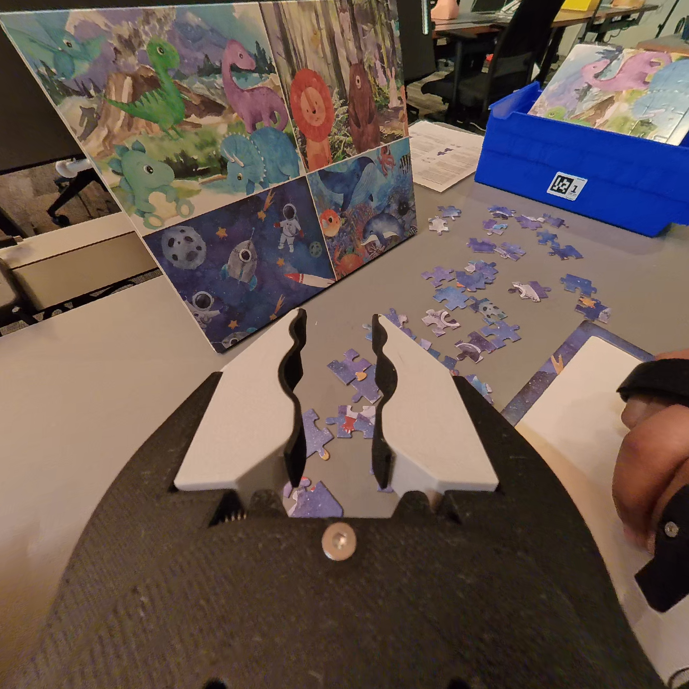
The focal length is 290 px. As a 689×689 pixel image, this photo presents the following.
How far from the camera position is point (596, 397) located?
0.25 m

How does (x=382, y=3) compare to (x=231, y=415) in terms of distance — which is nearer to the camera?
(x=231, y=415)

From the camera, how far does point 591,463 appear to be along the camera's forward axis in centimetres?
21.5

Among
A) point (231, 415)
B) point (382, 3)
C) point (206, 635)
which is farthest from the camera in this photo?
point (382, 3)

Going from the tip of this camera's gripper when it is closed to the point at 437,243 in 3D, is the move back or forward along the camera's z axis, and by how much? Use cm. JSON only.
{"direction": "forward", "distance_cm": 23.3}

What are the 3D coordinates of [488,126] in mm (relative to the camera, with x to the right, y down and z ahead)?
(216, -327, 434)

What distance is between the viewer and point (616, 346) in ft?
0.93

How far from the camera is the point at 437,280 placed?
1.116 ft

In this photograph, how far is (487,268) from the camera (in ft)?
1.16

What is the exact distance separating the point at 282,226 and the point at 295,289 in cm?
6.1

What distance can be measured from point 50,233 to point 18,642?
17.27 inches

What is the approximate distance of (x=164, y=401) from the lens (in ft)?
0.79

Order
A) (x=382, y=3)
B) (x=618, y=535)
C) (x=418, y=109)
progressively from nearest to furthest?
(x=618, y=535) → (x=382, y=3) → (x=418, y=109)

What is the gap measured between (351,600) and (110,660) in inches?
1.28

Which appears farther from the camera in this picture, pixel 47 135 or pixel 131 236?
pixel 131 236

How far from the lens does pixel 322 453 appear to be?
0.708 feet

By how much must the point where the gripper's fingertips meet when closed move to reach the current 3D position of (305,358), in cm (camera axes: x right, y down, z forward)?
(-3.6, 2.8, 11.7)

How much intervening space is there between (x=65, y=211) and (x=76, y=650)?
2457 mm

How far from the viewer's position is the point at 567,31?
133.63 inches

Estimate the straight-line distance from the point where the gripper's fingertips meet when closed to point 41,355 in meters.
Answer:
0.30

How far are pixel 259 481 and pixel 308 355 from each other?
8.23 inches

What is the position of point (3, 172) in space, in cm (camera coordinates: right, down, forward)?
(-20.8, -10.5, 17.7)

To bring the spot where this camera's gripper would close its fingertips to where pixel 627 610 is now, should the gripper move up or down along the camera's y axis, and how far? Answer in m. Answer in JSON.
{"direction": "down", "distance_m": 0.167}

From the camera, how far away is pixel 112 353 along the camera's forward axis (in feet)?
0.88

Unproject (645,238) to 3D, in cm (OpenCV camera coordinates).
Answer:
(41.4, -14.5, 39.8)

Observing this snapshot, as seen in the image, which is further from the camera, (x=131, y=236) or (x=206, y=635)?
(x=131, y=236)

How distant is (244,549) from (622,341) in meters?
0.38
